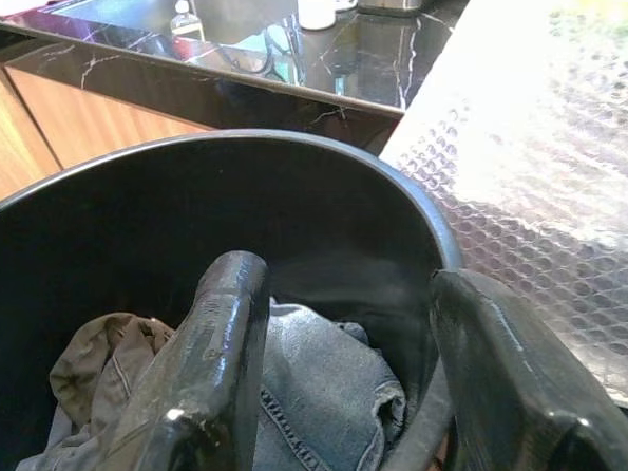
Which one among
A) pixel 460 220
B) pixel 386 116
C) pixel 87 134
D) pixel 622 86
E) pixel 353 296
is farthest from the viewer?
pixel 87 134

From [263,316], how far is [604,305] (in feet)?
0.645

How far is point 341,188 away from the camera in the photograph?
27.0cm

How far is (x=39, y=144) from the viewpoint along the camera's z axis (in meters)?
1.090

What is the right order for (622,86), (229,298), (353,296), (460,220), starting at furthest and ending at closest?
(353,296) → (460,220) → (622,86) → (229,298)

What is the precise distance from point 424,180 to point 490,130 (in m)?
0.055

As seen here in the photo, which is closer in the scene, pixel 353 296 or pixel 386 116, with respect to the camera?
pixel 353 296

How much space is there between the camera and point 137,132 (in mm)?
846

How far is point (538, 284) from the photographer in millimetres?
231

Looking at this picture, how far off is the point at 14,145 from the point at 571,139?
4.087 ft

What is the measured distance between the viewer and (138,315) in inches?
14.94

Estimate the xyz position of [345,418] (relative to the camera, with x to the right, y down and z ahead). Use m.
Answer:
(0.022, 0.125, 0.292)

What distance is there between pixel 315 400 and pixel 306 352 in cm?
3.8

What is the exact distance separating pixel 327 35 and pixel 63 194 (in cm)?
42.8

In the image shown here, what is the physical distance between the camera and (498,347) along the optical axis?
6.7 cm

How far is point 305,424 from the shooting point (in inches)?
12.08

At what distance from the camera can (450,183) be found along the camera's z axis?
259 mm

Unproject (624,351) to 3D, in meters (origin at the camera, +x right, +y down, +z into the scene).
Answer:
(0.153, 0.057, 0.209)

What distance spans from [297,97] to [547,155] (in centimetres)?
34.9

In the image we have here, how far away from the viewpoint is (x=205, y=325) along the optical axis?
67 mm

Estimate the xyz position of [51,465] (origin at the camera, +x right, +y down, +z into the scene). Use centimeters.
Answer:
(-16.7, 14.6, 27.1)

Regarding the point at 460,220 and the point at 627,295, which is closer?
the point at 627,295

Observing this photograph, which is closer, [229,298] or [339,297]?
[229,298]
